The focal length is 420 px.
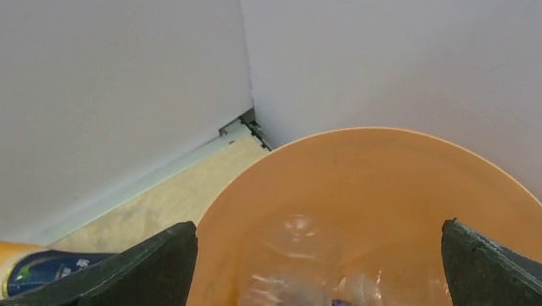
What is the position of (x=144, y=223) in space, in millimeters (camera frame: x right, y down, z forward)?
(-157, 89, 546)

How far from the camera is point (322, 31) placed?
1.321 ft

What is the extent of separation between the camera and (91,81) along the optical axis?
1.569 ft

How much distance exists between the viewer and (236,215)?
0.950ft

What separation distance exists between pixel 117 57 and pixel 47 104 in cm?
8.5

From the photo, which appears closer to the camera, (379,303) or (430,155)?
(430,155)

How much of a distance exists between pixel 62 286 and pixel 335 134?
22.5 cm

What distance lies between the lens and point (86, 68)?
0.47m

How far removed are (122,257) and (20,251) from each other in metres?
0.43

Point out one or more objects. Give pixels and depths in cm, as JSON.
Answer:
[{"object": "peach-orange bin", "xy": [388, 136], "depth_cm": 29.2}, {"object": "dark label", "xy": [28, 270], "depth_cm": 45.3}]

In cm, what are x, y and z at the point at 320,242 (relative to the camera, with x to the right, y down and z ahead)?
(4.4, 7.9, 36.7)

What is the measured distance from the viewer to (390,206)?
1.117 feet

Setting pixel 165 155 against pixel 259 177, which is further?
pixel 165 155

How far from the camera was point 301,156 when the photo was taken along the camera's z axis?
0.991ft

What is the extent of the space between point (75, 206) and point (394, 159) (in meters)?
0.43

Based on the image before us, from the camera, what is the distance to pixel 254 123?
2.170 ft

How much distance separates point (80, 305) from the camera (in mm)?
83

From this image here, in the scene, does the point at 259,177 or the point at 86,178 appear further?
the point at 86,178
